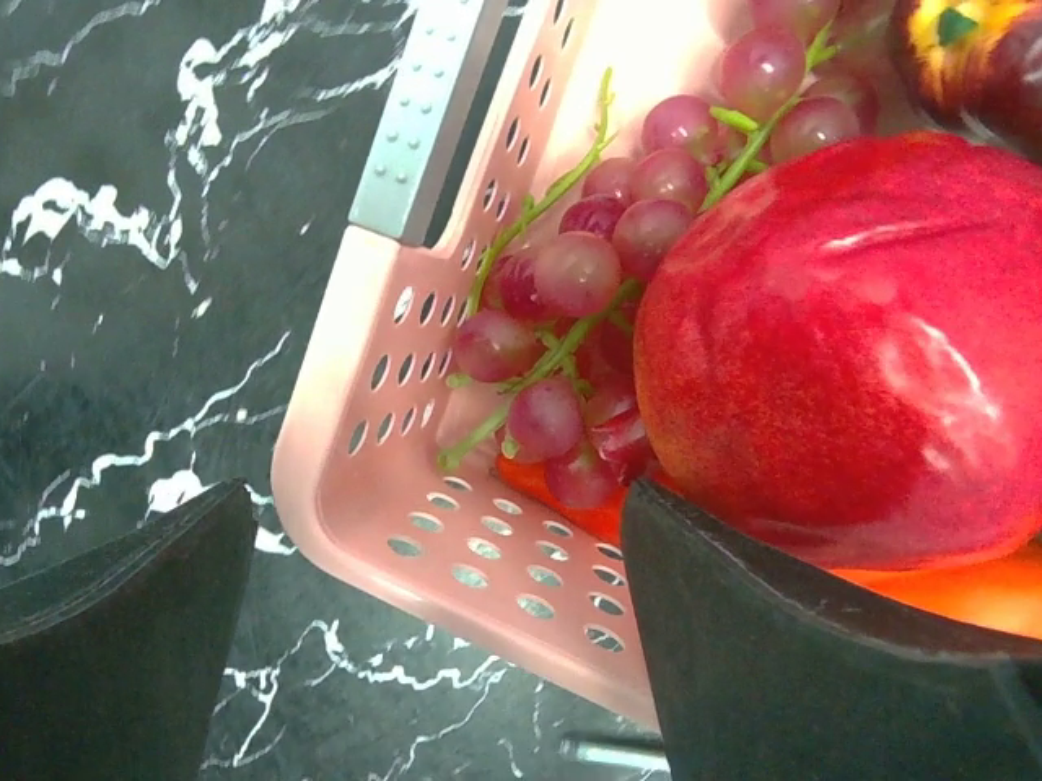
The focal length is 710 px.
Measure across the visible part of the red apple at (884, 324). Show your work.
Actual size ≈ 6.8 cm
Edges: (884, 139), (884, 568)
Size in the image = 568 − 139 = 429 px
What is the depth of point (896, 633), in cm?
6.8
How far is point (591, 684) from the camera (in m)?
0.132
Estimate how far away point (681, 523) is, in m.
0.112
